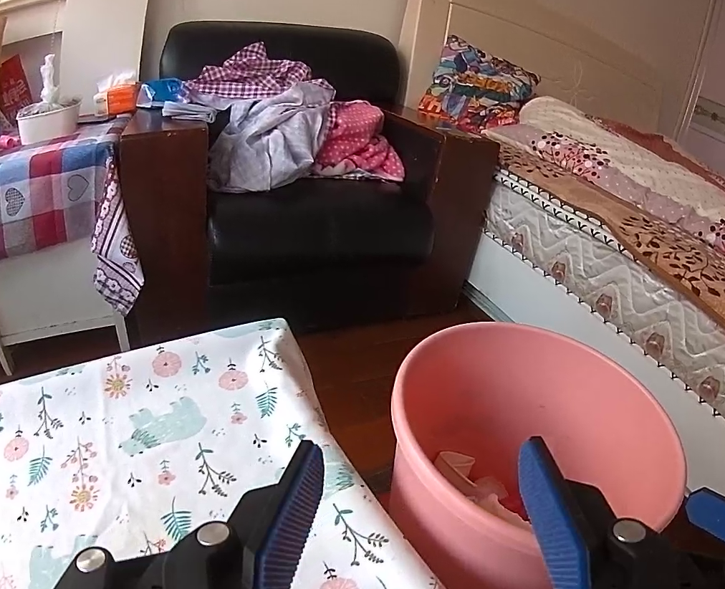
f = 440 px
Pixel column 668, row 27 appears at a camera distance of 1872 millimeters.
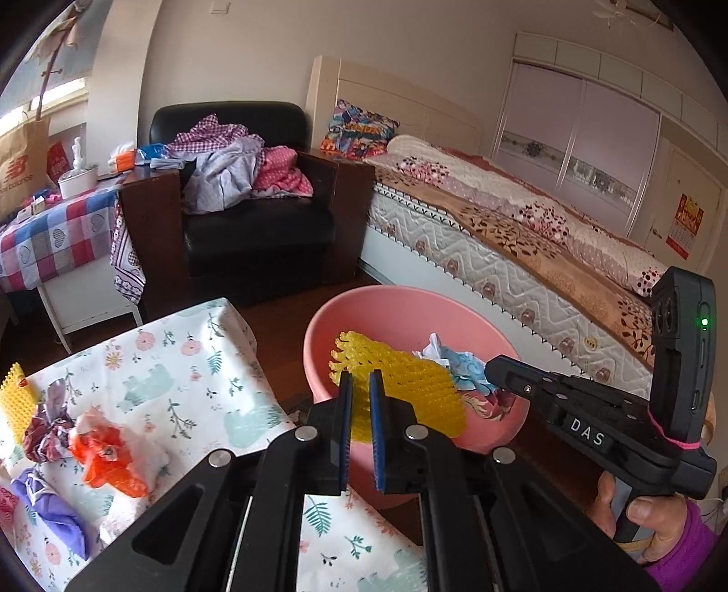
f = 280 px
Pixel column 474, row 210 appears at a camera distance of 901 millimeters.
